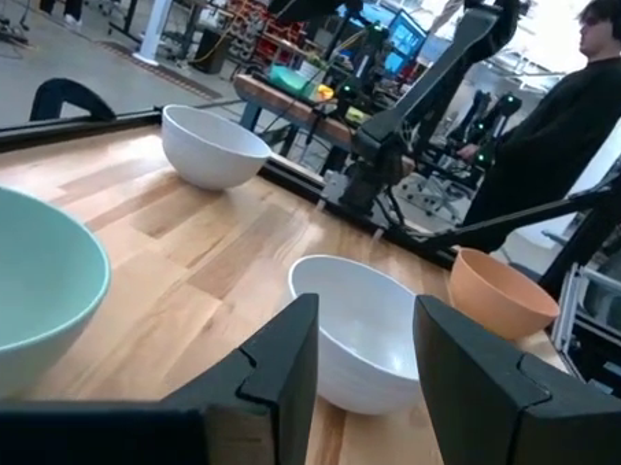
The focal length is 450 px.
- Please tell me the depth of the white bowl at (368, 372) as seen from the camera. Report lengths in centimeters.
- 29.9 cm
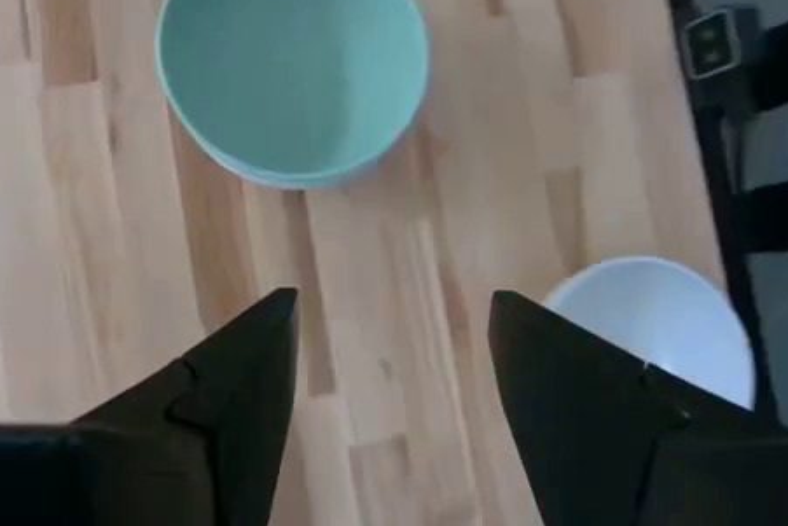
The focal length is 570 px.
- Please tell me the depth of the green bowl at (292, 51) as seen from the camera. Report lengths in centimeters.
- 34.4 cm
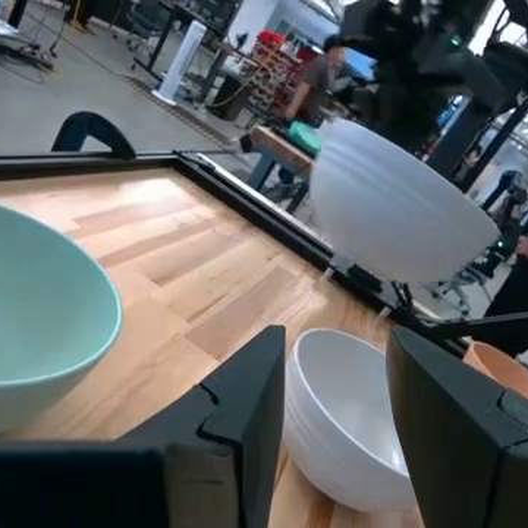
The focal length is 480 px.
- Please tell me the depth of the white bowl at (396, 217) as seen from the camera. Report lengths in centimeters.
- 29.7 cm
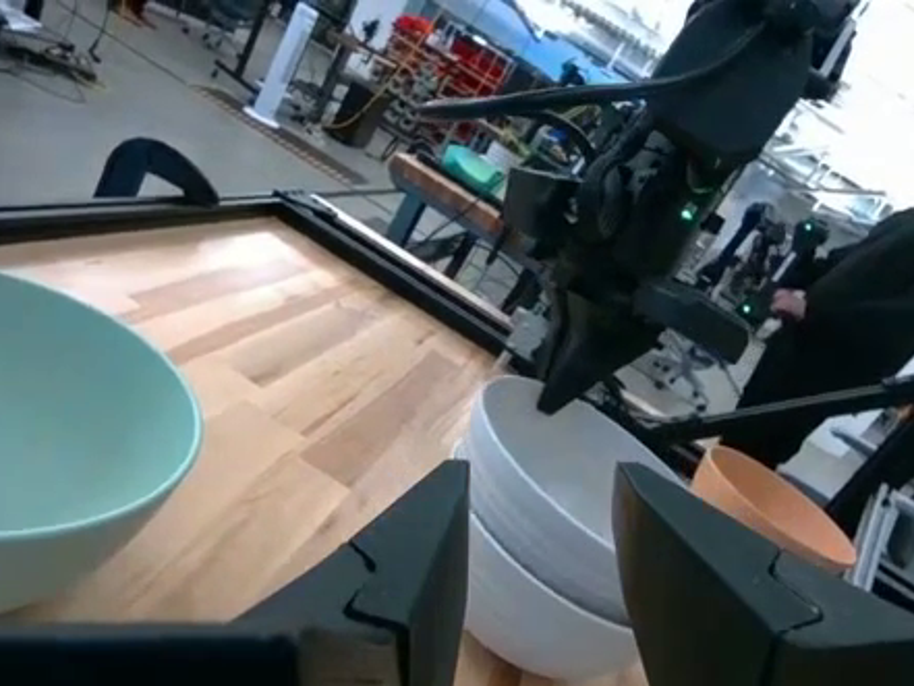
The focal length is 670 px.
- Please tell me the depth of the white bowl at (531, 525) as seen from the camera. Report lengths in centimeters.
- 29.3 cm
